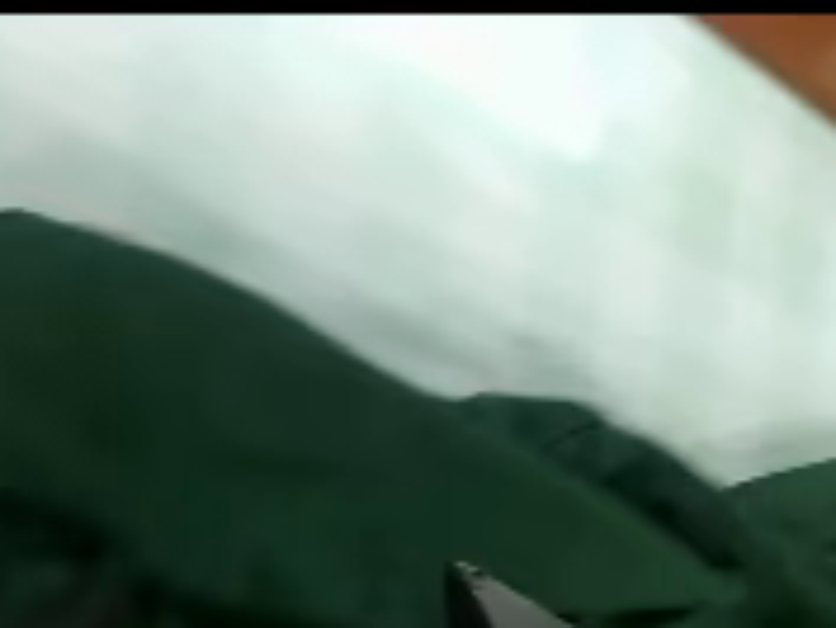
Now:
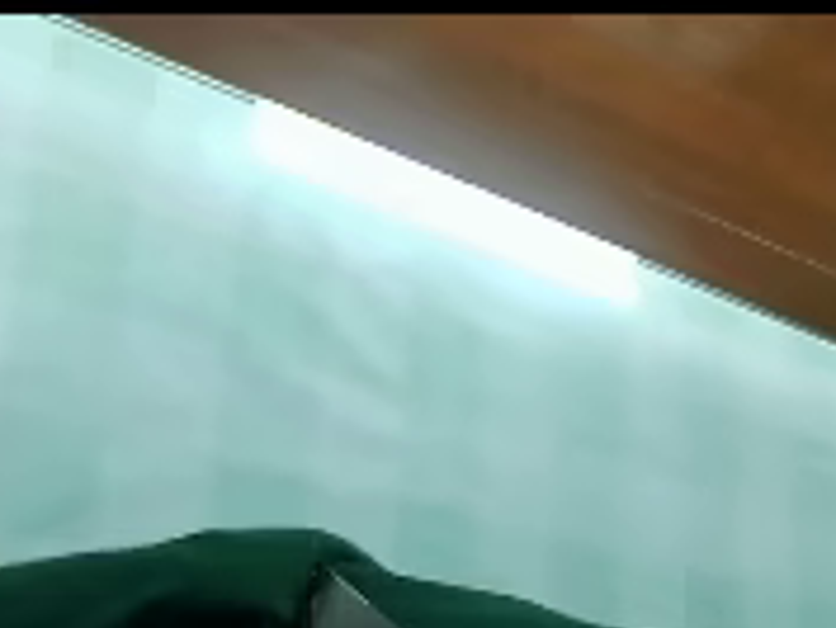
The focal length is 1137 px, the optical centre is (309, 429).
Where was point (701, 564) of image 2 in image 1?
[793, 390]
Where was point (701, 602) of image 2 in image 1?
[789, 428]
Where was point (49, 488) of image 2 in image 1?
[212, 219]
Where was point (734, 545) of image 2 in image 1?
[823, 376]
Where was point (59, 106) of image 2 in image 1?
out of view
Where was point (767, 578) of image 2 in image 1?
out of view
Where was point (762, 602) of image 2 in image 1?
out of view
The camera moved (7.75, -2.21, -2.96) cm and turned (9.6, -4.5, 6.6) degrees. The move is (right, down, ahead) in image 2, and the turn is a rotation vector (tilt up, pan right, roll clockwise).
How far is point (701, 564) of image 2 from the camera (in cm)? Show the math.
Match in image 1: (793, 390)
Lens distortion: small
With the camera's turn undone = (793, 390) rotated by (-9.6, 4.5, -6.6) degrees = (908, 520)
Disparity in x = 908 − 701 = 207 px
Pixels from centre = 908 − 309 = 599 px
Depth = (focal length × move right − pixels from centre × move ahead) / disparity = (1137 × 7.75 − 599 × (-2.96)) / 207 = (8811.75 − (-1773.04)) / 207 = 10584.79 / 207 = 51.1 cm
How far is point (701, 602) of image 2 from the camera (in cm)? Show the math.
Match in image 1: (789, 428)
Lens distortion: small
With the camera's turn undone = (789, 428) rotated by (-9.6, 4.5, -6.6) degrees = (911, 560)
Disparity in x = 911 − 701 = 210 px
Pixels from centre = 911 − 309 = 602 px
Depth = (focal length × move right − pixels from centre × move ahead) / disparity = (1137 × 7.75 − 602 × (-2.96)) / 210 = (8811.75 − (-1781.92)) / 210 = 10593.67 / 210 = 50.4 cm
